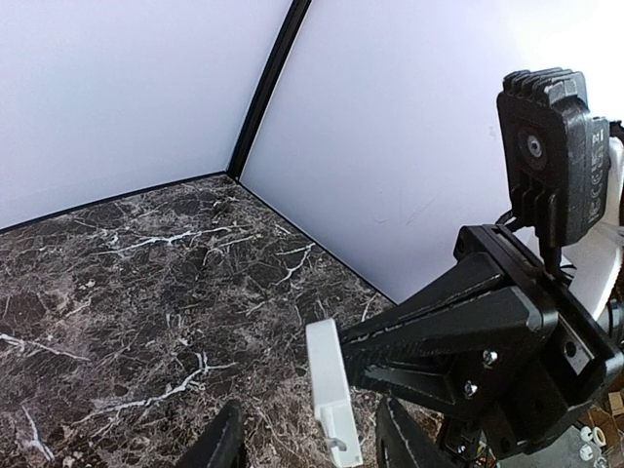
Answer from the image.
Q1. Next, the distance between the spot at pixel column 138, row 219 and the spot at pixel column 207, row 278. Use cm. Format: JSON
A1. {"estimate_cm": 17.9}

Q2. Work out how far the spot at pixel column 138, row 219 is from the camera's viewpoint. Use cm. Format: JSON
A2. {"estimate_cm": 56.3}

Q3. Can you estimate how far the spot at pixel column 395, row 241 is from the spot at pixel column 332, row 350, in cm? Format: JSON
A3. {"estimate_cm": 64.3}

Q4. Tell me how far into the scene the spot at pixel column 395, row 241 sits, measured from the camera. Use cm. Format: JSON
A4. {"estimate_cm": 71.3}

